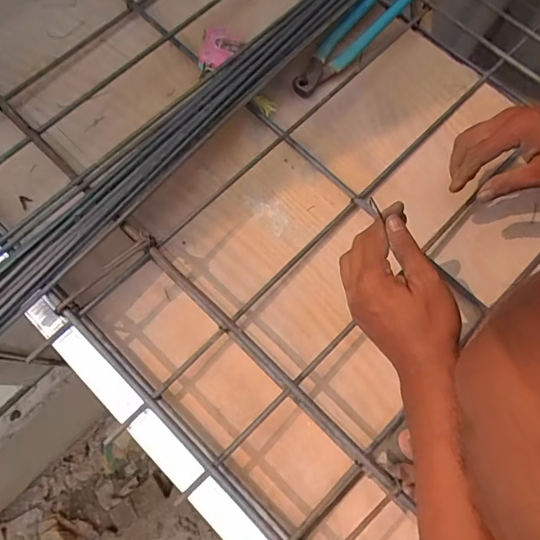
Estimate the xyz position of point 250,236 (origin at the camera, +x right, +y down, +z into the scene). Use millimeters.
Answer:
(-23, -39, 542)

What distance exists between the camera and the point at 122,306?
0.531 meters

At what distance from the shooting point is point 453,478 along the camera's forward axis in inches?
12.15

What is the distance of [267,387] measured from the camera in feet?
1.672

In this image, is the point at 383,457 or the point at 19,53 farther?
the point at 19,53

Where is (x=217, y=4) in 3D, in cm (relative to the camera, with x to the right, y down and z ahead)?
(-6.5, -32.9, 56.1)

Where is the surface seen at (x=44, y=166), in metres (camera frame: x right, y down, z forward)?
(-0.274, -0.125, 0.558)

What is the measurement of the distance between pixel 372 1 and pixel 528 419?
555 mm

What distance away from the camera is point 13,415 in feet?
7.752

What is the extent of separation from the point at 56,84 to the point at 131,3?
0.482 feet

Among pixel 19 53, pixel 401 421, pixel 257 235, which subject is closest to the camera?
pixel 401 421

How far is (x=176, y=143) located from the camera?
0.486 m

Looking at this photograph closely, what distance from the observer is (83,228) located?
1.510 feet

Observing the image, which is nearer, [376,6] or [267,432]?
[267,432]

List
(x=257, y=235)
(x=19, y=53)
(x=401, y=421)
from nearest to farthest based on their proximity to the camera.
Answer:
(x=401, y=421) → (x=257, y=235) → (x=19, y=53)

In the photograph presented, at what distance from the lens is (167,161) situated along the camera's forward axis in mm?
483

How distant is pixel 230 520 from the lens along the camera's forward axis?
46.3 centimetres

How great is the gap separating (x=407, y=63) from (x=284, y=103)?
0.164m

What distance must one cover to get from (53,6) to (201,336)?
499 millimetres

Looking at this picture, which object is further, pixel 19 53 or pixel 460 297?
pixel 19 53

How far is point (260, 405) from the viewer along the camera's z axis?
1.647 feet

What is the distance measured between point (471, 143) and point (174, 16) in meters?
0.474

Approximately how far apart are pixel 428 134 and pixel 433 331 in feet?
0.984
